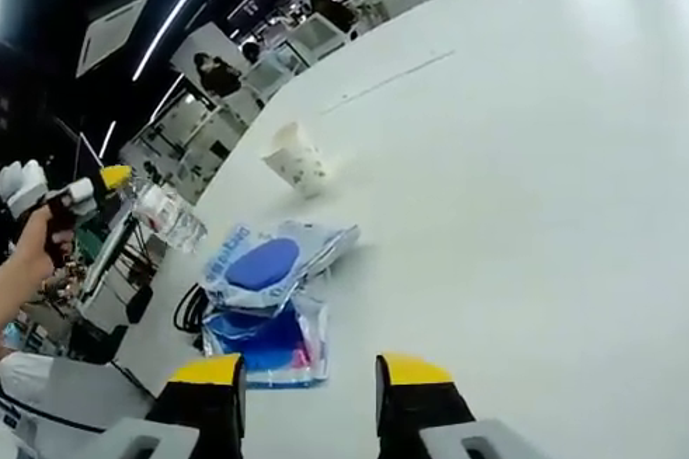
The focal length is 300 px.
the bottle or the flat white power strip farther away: The flat white power strip
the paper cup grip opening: 5.3 centimeters
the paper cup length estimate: 9.3 centimeters
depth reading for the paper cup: 33.9 centimeters
